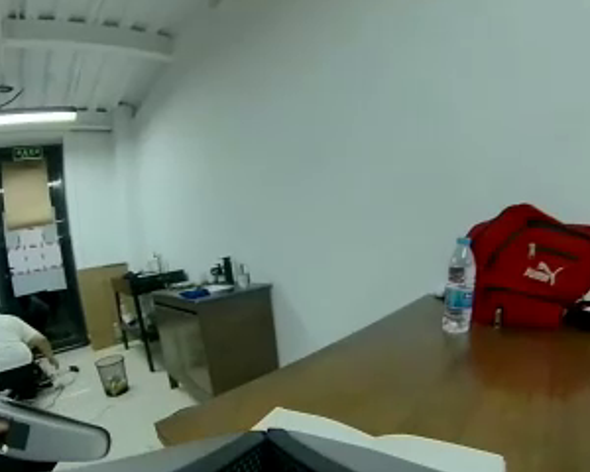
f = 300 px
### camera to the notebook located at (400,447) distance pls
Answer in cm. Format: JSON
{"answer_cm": 27.5}

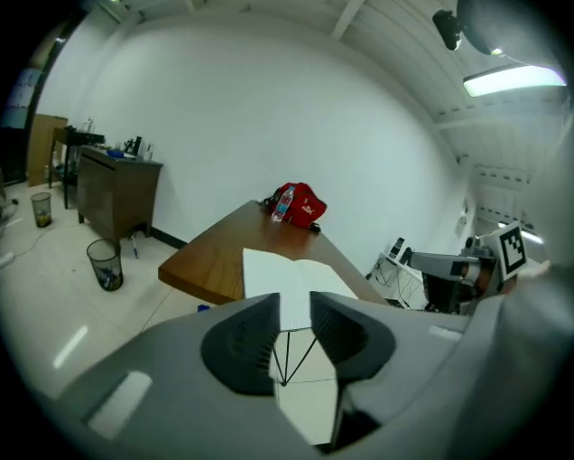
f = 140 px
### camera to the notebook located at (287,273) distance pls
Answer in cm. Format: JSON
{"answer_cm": 31.6}

